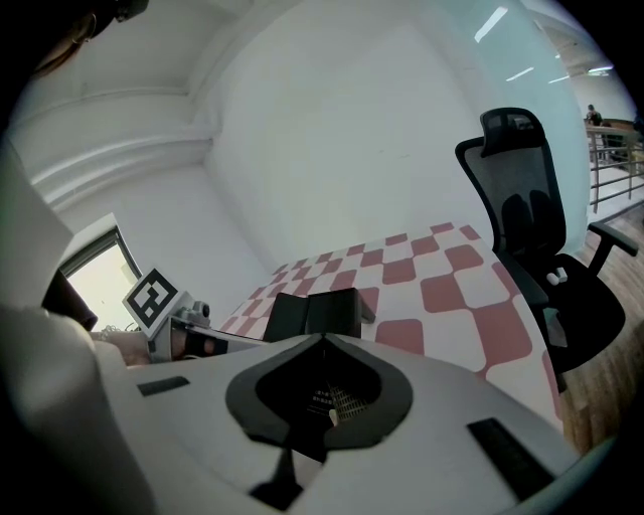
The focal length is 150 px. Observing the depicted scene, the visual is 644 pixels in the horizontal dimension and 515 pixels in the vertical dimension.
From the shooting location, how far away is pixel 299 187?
3.499ft

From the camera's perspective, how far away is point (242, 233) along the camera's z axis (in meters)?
1.544

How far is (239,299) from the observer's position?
1377mm

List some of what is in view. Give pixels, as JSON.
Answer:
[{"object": "black office chair", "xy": [532, 250]}]

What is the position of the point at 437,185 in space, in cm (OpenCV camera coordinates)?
(68.2, -42.9, 74.2)

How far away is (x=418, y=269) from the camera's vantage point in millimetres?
290

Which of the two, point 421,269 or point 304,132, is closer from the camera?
point 421,269

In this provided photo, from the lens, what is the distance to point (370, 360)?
62mm

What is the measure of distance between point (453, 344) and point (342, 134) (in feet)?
3.550

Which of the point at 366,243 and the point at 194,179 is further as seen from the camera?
the point at 194,179

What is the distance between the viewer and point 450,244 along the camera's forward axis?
0.294 meters

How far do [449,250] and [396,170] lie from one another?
0.741m

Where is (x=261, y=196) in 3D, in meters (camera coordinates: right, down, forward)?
(-0.547, -0.524, 1.220)

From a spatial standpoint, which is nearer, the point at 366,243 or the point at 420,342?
the point at 420,342

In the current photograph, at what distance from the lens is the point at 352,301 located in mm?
167

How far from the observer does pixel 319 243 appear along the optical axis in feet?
4.142

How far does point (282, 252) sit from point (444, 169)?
1.450m

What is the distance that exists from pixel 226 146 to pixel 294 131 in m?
0.718
